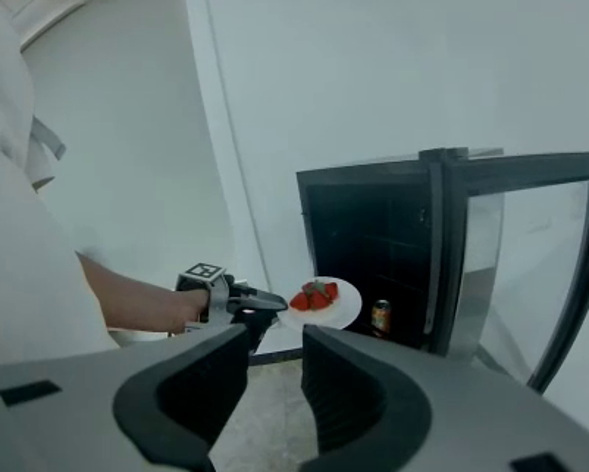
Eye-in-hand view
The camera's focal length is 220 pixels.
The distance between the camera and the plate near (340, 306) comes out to 39.5 centimeters.
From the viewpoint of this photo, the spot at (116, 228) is 112.8 centimeters away.
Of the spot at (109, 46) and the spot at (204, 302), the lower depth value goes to the spot at (204, 302).
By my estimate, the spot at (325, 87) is 81.0 centimeters from the camera.
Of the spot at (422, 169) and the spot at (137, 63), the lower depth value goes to the spot at (422, 169).
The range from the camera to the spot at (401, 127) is 86.6 centimeters.
